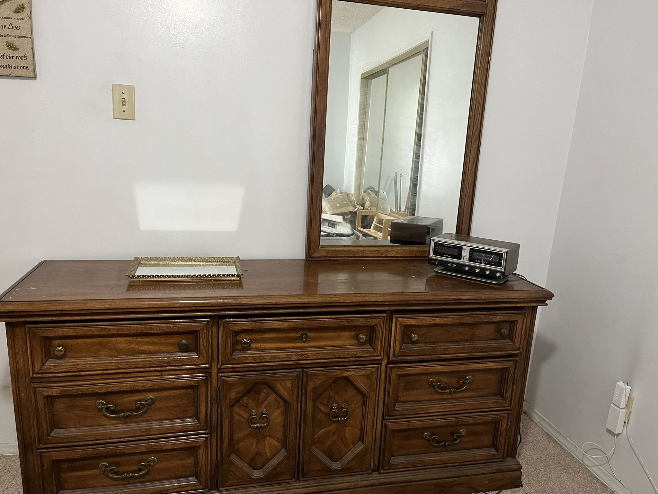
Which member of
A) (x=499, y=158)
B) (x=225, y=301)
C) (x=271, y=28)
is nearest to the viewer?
(x=225, y=301)

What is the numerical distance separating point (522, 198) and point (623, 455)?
106 centimetres

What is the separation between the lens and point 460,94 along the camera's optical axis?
6.07 ft

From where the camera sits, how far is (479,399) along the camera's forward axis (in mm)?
1664

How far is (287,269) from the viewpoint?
5.50 ft

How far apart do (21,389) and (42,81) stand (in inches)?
38.0

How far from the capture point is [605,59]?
1.89m

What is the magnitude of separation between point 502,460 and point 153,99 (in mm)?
1789

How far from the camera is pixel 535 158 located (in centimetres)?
203

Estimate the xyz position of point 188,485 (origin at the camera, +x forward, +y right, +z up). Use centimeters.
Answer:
(148, -44, -74)

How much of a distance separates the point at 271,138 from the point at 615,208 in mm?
1333

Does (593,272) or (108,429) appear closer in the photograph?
(108,429)

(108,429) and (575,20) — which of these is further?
(575,20)

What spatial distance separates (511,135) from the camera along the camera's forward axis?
197cm

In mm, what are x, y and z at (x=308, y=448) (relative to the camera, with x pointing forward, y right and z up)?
(1546, -65, -654)

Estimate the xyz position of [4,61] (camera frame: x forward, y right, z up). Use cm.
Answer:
(150, -103, 59)

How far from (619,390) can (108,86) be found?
2.13 metres

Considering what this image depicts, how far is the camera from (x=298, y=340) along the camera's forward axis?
1.45 meters

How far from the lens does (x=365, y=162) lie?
177 centimetres

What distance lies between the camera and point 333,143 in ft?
5.71

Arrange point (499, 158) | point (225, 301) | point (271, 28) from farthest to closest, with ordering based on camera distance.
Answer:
point (499, 158), point (271, 28), point (225, 301)

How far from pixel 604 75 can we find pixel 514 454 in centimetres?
151

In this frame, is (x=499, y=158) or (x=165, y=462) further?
(x=499, y=158)
